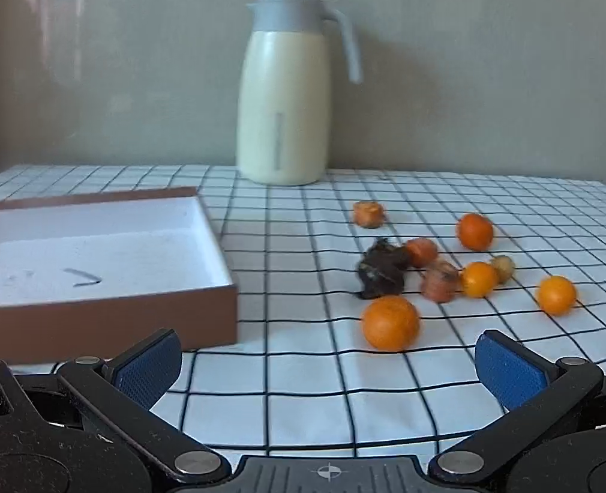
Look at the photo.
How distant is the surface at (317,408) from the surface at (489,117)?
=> Roughly 67.5 cm
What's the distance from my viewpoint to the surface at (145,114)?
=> Roughly 70.6 cm
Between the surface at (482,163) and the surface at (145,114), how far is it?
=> Roughly 60.8 cm
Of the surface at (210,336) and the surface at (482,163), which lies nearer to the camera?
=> The surface at (210,336)
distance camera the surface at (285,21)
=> Roughly 55.6 cm
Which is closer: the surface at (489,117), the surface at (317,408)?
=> The surface at (317,408)
